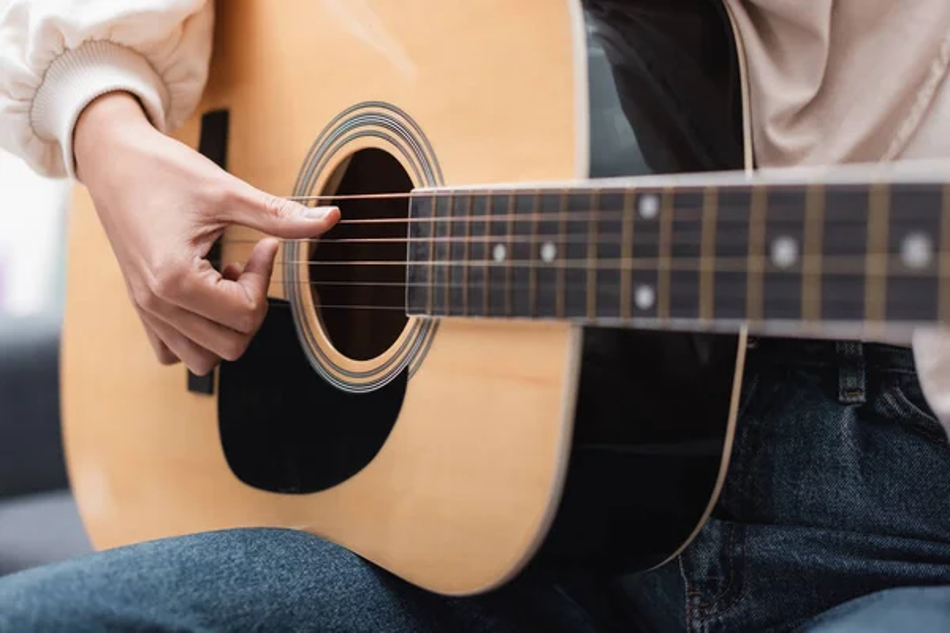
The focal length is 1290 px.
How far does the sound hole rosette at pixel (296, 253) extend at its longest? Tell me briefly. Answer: Around 13.5cm long.
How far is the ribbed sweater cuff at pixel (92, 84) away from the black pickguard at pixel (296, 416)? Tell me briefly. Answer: It comes to 19.7cm.
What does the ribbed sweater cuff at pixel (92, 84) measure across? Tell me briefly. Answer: About 6.7cm across.
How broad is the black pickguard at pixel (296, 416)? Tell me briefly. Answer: 8.6cm wide.
